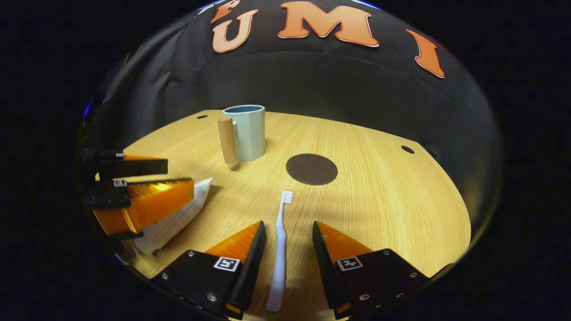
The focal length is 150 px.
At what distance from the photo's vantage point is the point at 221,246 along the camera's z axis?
85 millimetres

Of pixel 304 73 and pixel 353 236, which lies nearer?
pixel 353 236

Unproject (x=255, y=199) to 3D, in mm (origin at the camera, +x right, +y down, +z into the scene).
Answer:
(-40, 51, 175)

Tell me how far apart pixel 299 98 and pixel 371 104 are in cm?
26.5

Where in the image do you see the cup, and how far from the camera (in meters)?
(247, 131), 0.208 meters

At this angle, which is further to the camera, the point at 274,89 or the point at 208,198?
the point at 274,89

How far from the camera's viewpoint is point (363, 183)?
206 mm

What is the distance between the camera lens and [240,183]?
7.79 inches

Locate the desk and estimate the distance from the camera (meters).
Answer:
(392, 200), 0.171 meters

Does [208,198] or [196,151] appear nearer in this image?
[208,198]

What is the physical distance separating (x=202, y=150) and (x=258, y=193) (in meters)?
0.192

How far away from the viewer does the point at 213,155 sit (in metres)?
0.260

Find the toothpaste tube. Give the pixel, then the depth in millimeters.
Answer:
[171, 218], 110 millimeters

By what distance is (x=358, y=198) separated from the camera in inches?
7.08

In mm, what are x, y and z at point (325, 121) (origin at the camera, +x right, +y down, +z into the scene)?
(138, -176, 480)

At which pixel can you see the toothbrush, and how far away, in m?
[280,249], 0.114 m

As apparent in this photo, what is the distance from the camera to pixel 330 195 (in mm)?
186

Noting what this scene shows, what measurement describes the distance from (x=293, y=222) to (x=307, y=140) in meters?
0.232

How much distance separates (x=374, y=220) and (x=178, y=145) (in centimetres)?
45.6

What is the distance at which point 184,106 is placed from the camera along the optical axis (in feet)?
1.808

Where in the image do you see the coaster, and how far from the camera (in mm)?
(311, 169), 232 mm

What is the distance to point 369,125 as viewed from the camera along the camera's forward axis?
45.0 cm
